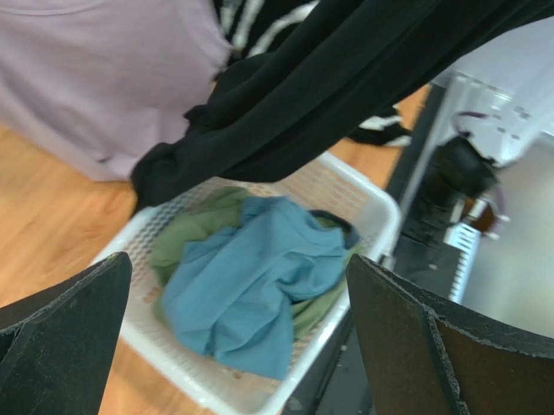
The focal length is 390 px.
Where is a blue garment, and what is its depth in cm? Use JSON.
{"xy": [265, 265], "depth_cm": 40.0}
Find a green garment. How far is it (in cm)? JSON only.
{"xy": [215, 214], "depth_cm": 44.1}
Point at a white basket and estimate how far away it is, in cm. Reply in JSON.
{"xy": [247, 396], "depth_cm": 39.7}
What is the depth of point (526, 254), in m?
0.61
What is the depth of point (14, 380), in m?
0.07
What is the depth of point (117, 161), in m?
0.57
